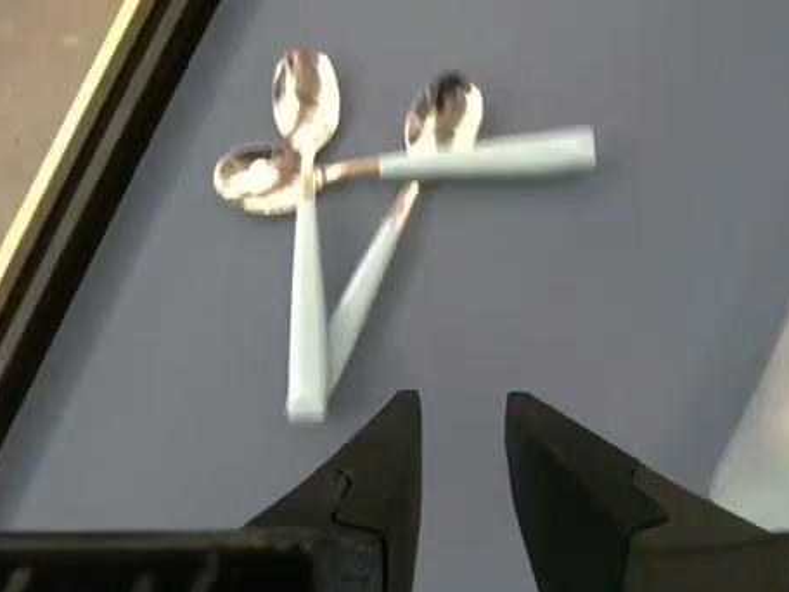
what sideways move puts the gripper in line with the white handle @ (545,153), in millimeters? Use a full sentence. The lateral move that lines the hand up with the white handle @ (545,153) is 43 millimeters to the right.
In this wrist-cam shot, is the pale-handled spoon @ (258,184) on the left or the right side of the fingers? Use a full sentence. In the photo, the pale-handled spoon @ (258,184) is found to the left of the gripper.
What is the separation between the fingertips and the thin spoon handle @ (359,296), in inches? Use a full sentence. The distance from the fingertips to the thin spoon handle @ (359,296) is 5.1 inches.
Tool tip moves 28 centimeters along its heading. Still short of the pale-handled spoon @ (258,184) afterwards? Nope.
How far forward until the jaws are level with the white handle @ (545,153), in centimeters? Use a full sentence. Ignoring sideways offset, the white handle @ (545,153) is ahead of the fingertips along the tool axis by 13.9 centimeters.
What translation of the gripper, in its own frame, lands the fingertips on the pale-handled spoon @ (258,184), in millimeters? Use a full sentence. It's 78 millimeters to the left, 27 millimeters up and 149 millimeters forward in the gripper's frame.
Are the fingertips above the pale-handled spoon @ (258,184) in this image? Nope.
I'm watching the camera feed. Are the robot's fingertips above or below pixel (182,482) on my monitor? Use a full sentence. In the picture, the robot's fingertips are above pixel (182,482).
